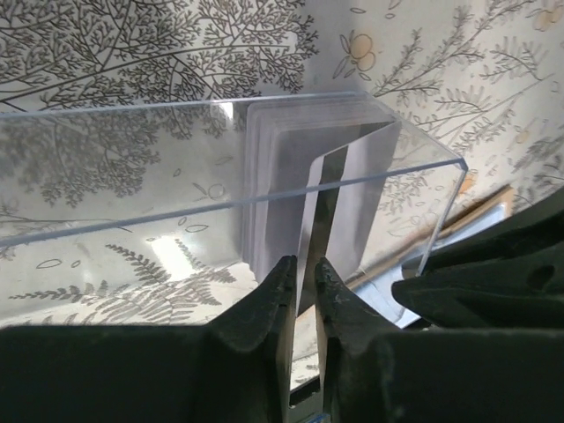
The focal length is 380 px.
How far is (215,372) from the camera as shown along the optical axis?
0.142ft

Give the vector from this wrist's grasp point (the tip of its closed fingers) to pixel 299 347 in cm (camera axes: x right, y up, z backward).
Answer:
(0.5, -8.5, -14.2)

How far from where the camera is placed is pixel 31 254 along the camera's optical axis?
155mm

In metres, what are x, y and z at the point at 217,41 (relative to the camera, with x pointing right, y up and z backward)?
(-0.022, 0.058, -0.132)

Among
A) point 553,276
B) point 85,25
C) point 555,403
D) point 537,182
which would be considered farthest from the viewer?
point 537,182

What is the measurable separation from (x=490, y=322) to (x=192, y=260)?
0.441 ft

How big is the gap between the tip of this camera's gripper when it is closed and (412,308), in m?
0.050

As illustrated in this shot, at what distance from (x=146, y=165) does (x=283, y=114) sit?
0.056 meters

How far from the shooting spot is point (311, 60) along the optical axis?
0.149 m

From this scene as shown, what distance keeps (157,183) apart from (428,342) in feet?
0.465

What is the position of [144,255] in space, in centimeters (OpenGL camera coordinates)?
(-6.2, -2.0, -17.7)

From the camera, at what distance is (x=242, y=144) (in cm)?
16.0

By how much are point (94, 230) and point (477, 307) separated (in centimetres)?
14.7

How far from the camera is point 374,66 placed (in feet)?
0.529

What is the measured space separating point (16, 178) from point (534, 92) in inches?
10.19

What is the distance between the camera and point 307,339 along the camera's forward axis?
0.289m

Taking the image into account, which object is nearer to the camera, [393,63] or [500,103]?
[393,63]

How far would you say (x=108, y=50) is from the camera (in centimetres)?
12.3

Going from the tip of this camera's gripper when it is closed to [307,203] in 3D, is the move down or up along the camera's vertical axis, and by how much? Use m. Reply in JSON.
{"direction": "up", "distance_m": 0.023}

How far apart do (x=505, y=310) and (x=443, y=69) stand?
4.68 inches

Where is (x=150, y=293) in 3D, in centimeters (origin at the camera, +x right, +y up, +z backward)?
(-6.6, -4.1, -19.5)

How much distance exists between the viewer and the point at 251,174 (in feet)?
0.511

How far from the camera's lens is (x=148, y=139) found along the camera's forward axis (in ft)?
0.473

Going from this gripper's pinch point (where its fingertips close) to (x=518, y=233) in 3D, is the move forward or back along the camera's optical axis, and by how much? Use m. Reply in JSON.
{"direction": "back", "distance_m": 0.027}

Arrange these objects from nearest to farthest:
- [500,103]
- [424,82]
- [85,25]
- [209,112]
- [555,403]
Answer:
[555,403], [85,25], [209,112], [424,82], [500,103]

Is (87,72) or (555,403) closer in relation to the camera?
(555,403)

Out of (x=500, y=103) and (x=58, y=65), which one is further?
(x=500, y=103)
